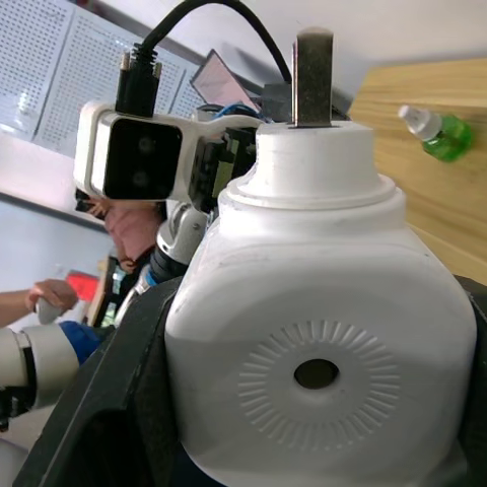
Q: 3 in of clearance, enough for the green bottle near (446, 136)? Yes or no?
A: Yes
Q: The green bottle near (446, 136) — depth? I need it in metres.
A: 0.391 m
